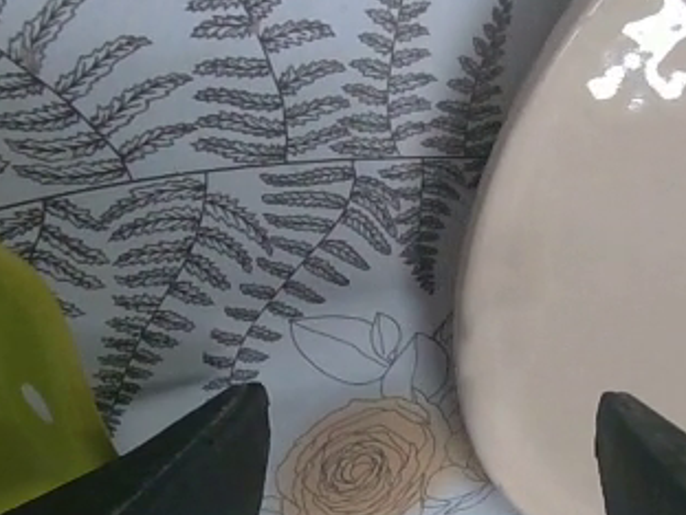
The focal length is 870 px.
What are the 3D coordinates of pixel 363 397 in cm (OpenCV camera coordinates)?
(0.5, 2.9, 17.6)

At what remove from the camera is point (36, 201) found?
13.5cm

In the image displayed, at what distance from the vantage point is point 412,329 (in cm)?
17.2

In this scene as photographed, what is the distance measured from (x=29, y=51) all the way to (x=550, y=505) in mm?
142

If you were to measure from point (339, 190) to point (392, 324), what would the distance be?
0.106 ft

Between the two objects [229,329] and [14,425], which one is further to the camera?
[229,329]

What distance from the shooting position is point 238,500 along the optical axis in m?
0.128

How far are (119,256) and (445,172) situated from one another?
0.058m

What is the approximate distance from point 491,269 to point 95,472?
3.17 inches

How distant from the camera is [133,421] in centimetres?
15.9

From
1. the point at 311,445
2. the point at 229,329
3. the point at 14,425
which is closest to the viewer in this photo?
the point at 14,425

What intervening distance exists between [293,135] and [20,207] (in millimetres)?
43

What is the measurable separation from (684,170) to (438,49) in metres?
0.052

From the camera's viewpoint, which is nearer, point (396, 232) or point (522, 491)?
point (396, 232)

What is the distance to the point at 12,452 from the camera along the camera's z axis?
0.139 meters

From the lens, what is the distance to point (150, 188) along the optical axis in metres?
0.140

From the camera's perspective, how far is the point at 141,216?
0.142 metres

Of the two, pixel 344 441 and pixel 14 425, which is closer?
pixel 14 425

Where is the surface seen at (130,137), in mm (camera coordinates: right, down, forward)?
(-31, -18, 135)

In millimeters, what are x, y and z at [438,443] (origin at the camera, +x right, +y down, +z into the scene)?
(22, 42, 191)

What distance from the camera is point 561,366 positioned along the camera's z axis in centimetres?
17.4

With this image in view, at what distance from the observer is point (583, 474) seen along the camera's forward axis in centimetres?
19.3

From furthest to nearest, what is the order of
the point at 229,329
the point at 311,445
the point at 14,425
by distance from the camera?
the point at 311,445 > the point at 229,329 > the point at 14,425
